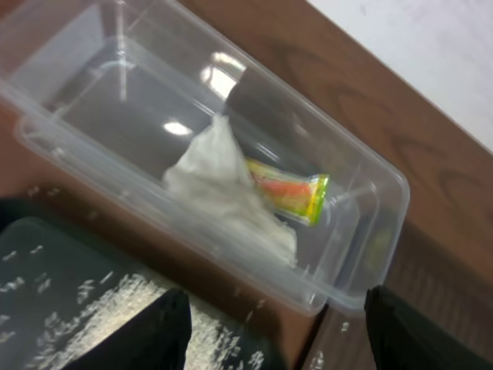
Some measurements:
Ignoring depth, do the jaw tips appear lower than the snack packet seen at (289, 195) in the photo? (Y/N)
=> Y
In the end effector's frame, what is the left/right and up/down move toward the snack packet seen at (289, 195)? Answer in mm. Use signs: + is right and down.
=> 13, 88
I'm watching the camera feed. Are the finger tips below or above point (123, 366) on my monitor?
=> above
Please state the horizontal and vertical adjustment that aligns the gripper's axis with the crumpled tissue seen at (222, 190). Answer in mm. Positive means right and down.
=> -47, 61
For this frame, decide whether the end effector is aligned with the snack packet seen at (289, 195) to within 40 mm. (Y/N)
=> N
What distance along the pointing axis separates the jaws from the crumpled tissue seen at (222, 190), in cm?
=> 19.1
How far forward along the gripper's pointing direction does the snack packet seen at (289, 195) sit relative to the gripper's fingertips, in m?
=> 0.234
